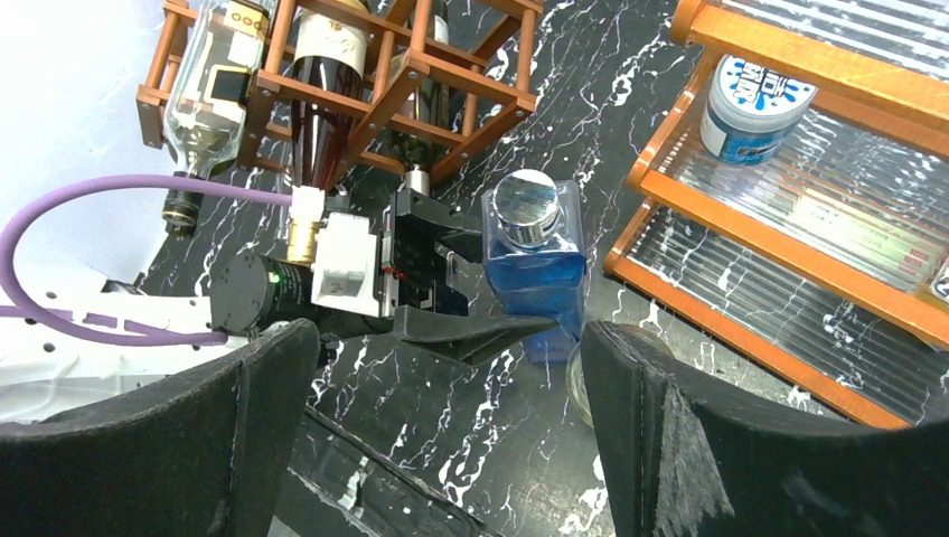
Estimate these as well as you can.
<question>narrower than 2.3 centimeters, the jar lid located at x=525, y=201?
(A) Yes (B) No</question>
<answer>(B)</answer>
<question>I want to know how far the wine rack located at x=437, y=60 is from the jar lid located at x=525, y=201.
(A) 31.2 centimeters (B) 20.2 centimeters</question>
<answer>(B)</answer>
<question>What's the camera depth reading for the wine rack located at x=437, y=60?
(A) 85.6 centimeters (B) 40.8 centimeters</question>
<answer>(B)</answer>
